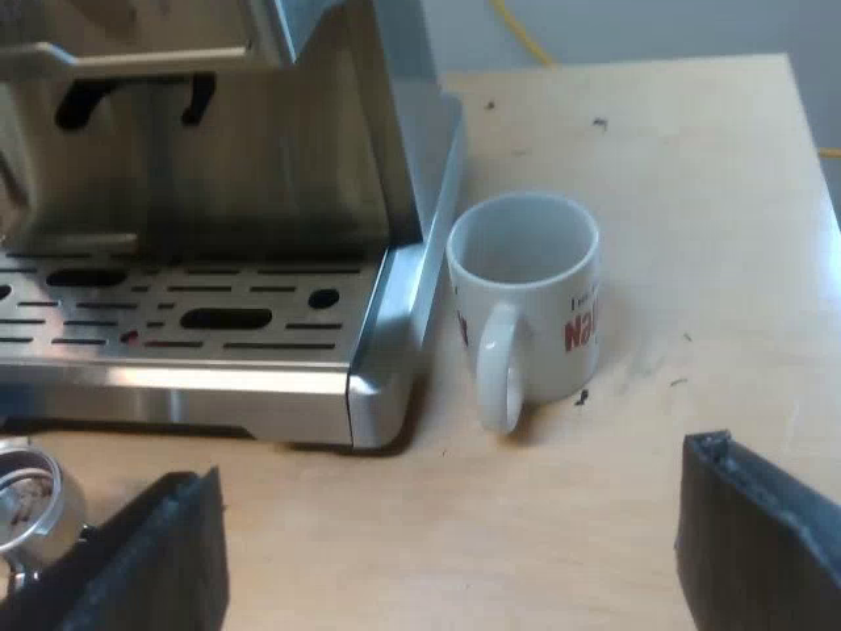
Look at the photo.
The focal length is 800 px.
Any idea how wide the white mug at (x=523, y=249) is in inches? Roughly is fine. I'd estimate 3 inches.
How long is the white mug at (x=523, y=249) physically in inches? Roughly is fine. I'd say 5 inches.
Can you measure the espresso machine at (x=231, y=171) to the white mug at (x=523, y=249) in inches? Roughly is fine. Best guess: 7 inches.
Report the depth value at the white mug at (x=523, y=249). Measure in inches. Roughly is fine. That's 19 inches.
